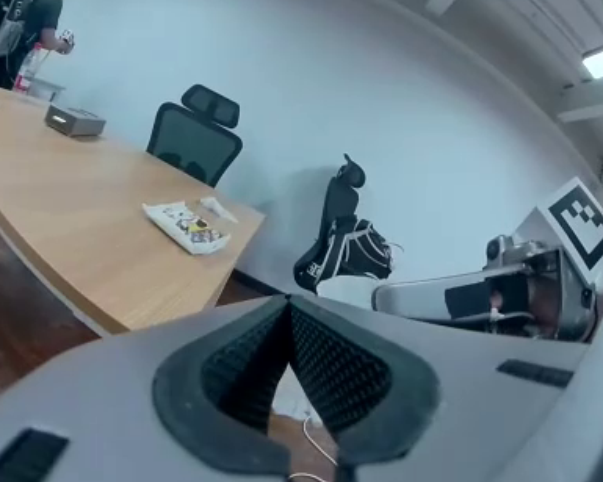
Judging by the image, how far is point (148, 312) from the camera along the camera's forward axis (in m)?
0.239

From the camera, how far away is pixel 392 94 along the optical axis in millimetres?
1550

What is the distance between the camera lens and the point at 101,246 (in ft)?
0.888

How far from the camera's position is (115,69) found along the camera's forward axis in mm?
1331

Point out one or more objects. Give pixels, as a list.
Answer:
- person (46, 19)

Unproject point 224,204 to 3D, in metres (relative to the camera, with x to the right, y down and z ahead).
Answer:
(-0.278, -0.127, 0.821)

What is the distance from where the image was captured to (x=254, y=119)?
155.8cm

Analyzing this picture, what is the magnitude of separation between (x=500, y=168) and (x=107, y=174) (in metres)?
2.688

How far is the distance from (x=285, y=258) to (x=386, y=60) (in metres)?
1.778

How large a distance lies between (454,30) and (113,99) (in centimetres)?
304.8

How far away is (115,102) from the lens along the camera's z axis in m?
1.421

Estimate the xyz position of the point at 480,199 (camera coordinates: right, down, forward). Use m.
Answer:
(1.582, -0.290, 1.828)

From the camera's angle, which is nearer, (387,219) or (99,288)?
(99,288)

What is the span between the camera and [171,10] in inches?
48.27

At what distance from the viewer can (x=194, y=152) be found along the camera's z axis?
1.188 metres

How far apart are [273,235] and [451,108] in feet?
5.938

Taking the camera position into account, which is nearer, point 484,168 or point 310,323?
point 310,323

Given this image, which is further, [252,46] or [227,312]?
[252,46]
